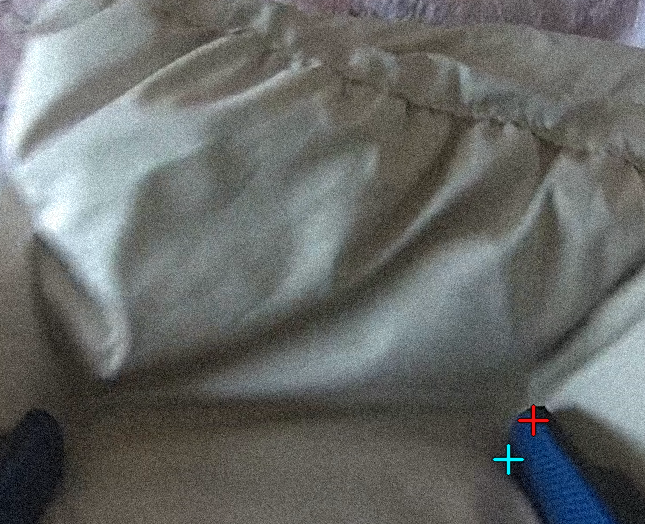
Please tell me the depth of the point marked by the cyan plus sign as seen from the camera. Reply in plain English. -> Close to 11.8 cm.
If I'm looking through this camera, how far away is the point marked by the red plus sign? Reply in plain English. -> 10.9 cm.
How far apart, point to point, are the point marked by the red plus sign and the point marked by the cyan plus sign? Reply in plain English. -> ~1.5 cm
